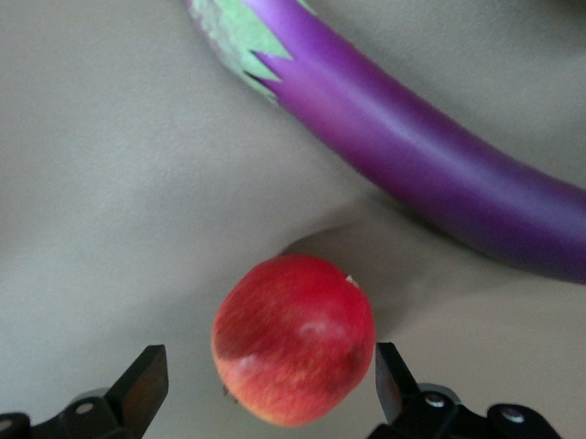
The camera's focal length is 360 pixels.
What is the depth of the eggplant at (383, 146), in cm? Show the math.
Real span ≈ 3.5 cm
Edges: (364, 175), (417, 96)
Span in pixels = √((417 - 364)² + (175 - 96)²) = 95 px
Depth = focal length × real span / span in pixels = 360 × 3.5 / 95 = 13.3 cm
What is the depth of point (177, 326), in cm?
23.3
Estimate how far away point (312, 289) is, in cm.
15.0
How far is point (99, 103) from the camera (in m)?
0.186
